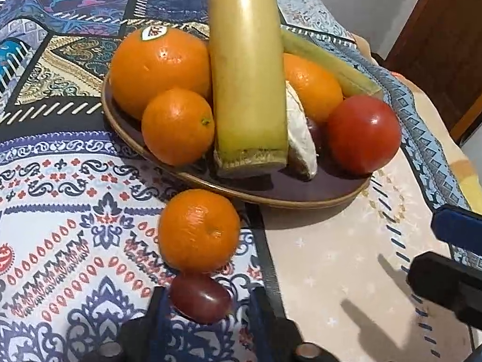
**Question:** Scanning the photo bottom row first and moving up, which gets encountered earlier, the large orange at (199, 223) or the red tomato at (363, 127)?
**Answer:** The large orange.

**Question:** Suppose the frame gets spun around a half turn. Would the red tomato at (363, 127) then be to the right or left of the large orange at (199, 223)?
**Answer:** Left.

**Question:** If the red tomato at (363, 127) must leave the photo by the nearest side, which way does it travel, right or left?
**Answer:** Right.

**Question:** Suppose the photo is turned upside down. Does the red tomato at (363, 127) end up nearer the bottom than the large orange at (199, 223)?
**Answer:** Yes.

